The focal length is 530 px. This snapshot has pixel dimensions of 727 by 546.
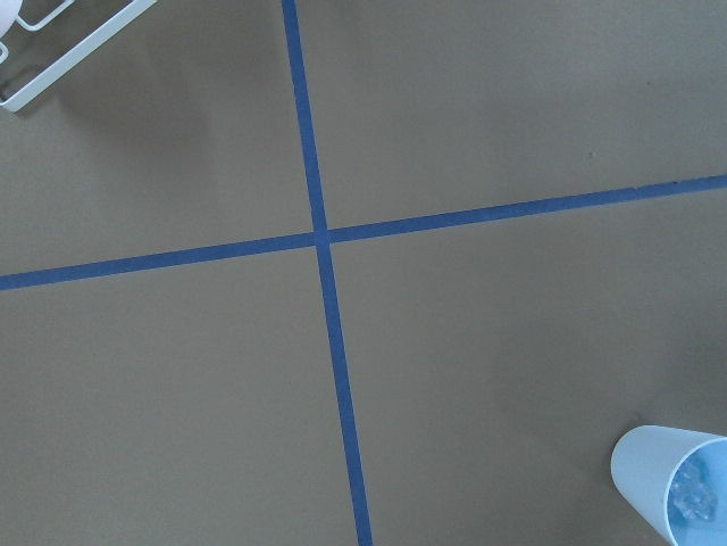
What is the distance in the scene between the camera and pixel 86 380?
0.367m

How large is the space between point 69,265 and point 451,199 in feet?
0.902

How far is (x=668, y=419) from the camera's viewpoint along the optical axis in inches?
15.05

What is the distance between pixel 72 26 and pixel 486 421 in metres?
0.410

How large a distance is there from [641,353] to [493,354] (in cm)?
10.8

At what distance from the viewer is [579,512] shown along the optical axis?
0.375 metres

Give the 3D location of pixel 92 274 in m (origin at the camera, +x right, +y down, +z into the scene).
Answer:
(-0.191, -0.001, 0.371)

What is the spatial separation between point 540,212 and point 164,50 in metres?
0.297

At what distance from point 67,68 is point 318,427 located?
31.2cm

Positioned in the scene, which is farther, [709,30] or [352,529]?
[709,30]

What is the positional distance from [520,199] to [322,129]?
15.3cm

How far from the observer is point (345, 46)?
0.387 metres

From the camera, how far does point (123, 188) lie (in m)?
0.376

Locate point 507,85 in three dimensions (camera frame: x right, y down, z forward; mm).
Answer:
(106, -140, 390)

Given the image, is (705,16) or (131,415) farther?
(705,16)

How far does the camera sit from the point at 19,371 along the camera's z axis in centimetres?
36.6

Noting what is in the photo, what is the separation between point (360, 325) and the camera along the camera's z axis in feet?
1.235

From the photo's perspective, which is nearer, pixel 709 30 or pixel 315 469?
pixel 315 469

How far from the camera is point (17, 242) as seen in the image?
0.371 meters

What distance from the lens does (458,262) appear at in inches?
15.02

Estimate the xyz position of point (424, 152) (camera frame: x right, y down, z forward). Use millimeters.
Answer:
(44, -90, 385)
